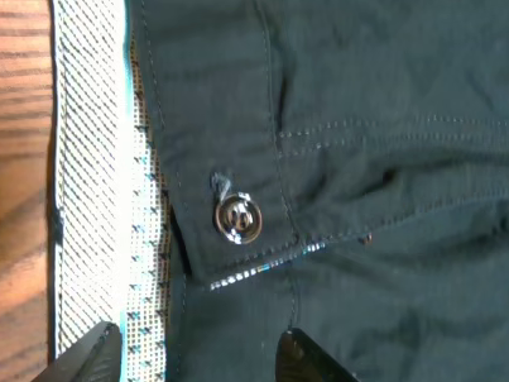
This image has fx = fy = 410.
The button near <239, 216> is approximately 1.5 centimetres in width.
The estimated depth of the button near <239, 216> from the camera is 13.4 centimetres.
